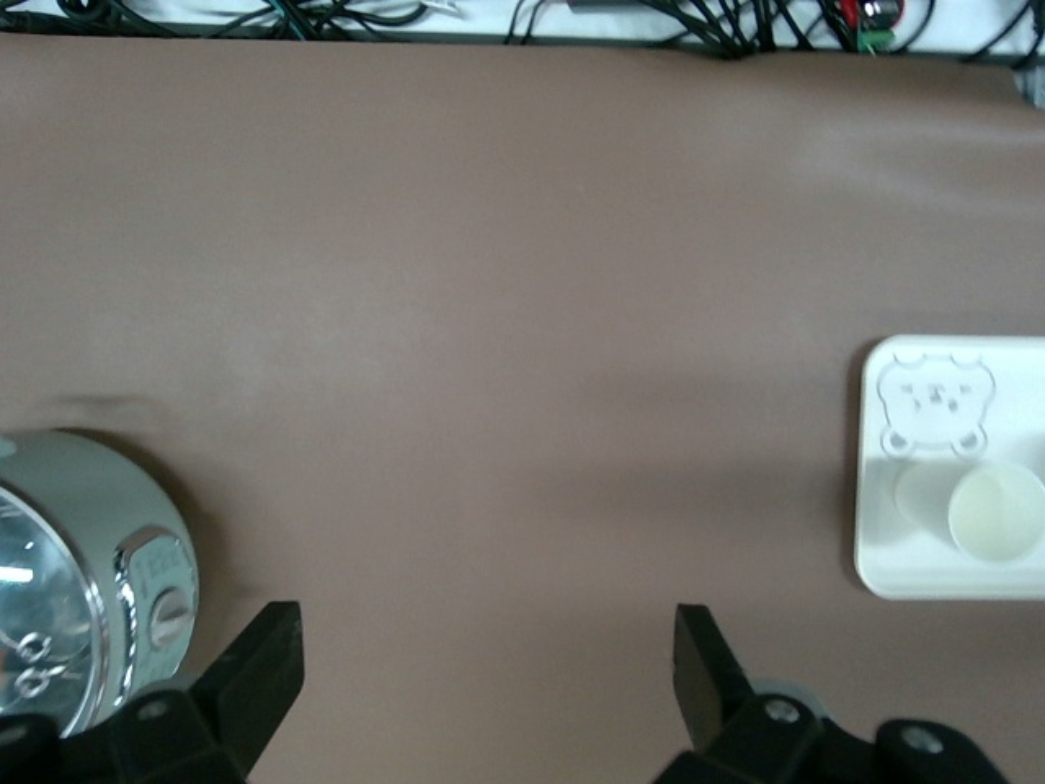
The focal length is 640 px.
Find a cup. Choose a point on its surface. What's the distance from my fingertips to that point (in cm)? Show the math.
Where the fingertips would meet: pixel (488, 638), depth ~ 16.4 cm
Cup: pixel (985, 507), depth ~ 45.6 cm
Forward = object depth - fingertip depth = 45.6 - 16.4 = 29.2 cm
Right of the fingertips ~ 34.3 cm
Down from the fingertips ~ 1.6 cm
Straight-line distance = sqrt(forward**2 + right**2 + down**2) = sqrt(29.2**2 + 34.3**2 + 1.6**2) = 45.1 cm
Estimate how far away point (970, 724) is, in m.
0.554
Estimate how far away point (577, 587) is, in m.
0.537
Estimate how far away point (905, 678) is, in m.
0.550
